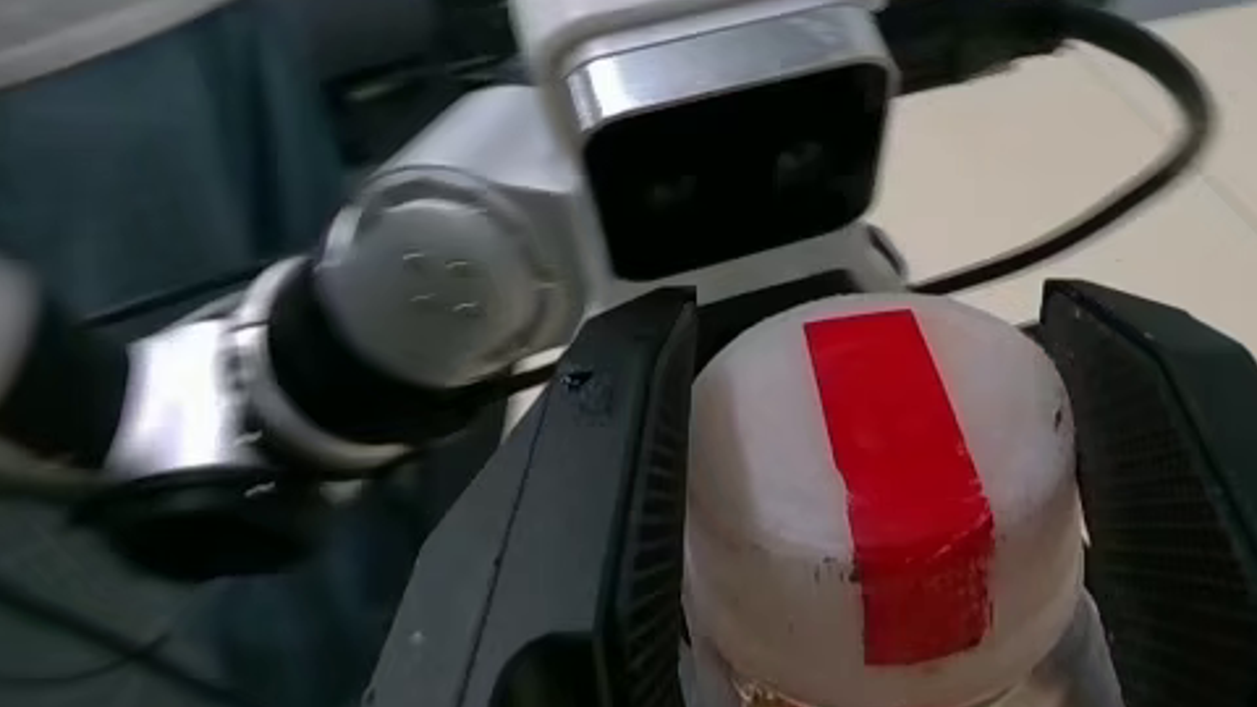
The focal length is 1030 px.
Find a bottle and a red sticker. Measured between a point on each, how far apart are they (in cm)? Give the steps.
Bottle: pixel (904, 687), depth ≈ 8.6 cm
Red sticker: pixel (923, 519), depth ≈ 8.0 cm
Gap in the image plane ≈ 1.6 cm
Depth gap = 8.6 − 8.0 = 0.6 cm
Distance = √(gap in the image plane² + depth gap²) = √(1.6² + 0.6²) = 1.7 cm
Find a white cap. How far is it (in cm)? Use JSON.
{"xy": [881, 467], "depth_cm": 8.4}
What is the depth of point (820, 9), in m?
0.130
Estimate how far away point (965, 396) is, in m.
0.089
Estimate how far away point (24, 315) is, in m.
0.267
